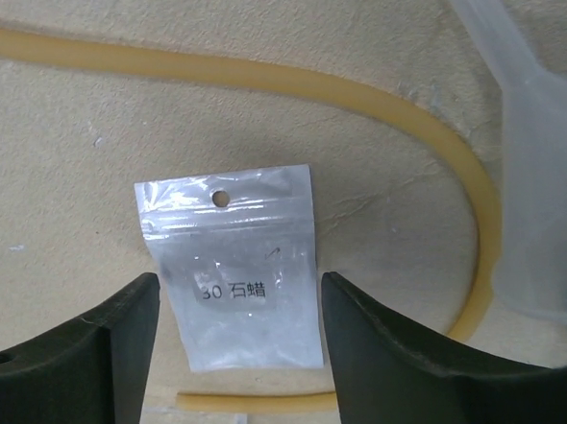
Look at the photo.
Prompt: If I crop the image to keep only what lies left of the gripper, will the tan rubber tube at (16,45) still be in the crop?
Response: yes

Prompt: If the tan rubber tube and the small packet at (226,223) exchange spots in this image, where does the small packet at (226,223) sit relative to the tan rubber tube, right or left?
Response: left

